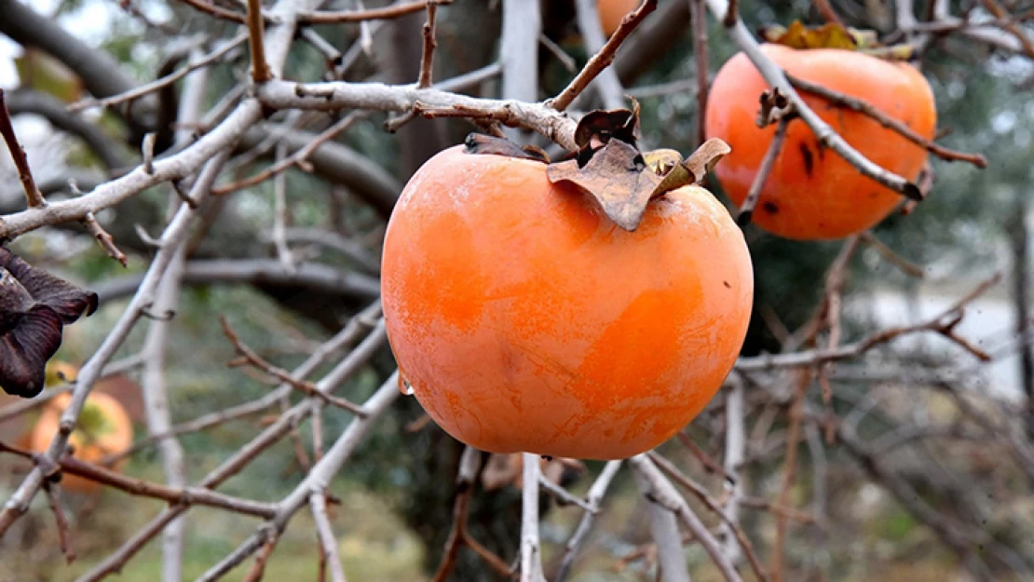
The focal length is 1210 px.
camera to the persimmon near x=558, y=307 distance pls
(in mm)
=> 249 mm
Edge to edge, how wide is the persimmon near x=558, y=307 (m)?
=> 0.078 m
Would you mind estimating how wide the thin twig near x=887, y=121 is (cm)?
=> 0.3 cm
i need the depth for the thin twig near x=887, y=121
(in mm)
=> 341 mm
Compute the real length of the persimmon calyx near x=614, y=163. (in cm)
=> 4.9 cm
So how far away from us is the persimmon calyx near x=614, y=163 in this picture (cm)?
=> 24.5 cm
